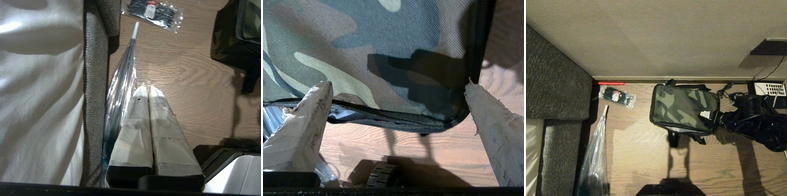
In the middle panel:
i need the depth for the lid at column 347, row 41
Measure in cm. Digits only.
16.8
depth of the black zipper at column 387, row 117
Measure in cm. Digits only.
19.9
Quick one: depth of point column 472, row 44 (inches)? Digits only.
5.4
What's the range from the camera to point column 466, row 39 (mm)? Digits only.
135
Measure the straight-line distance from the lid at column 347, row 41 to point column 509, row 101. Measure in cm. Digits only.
28.9
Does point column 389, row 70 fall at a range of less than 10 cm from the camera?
no
